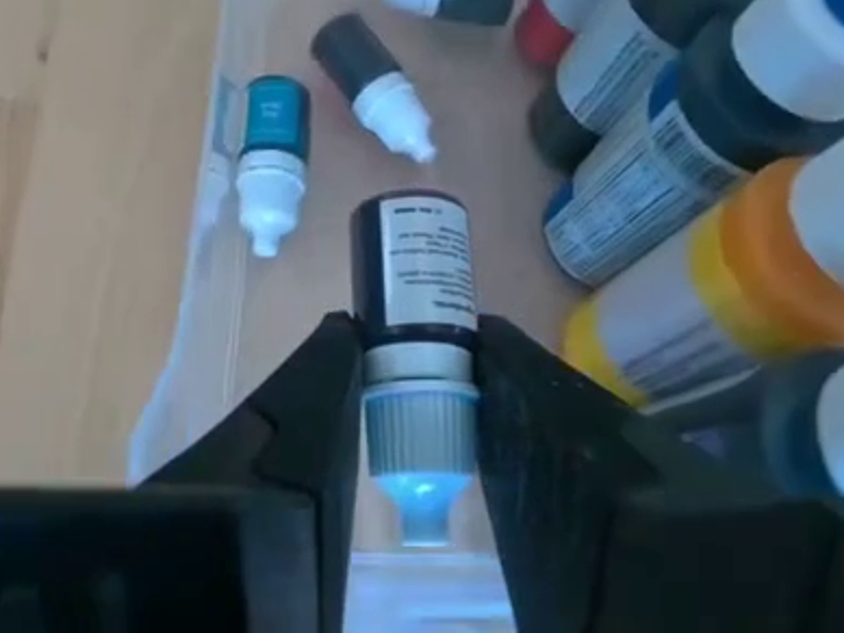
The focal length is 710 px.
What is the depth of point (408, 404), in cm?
8.8
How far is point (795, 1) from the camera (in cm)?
11.9
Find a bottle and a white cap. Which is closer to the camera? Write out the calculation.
Bottle: at (782, 70), depth: about 12.2 cm
White cap: at (272, 168), depth: about 17.9 cm
Compare the depths: 12.2 < 17.9
Answer: bottle
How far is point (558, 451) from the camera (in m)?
0.07
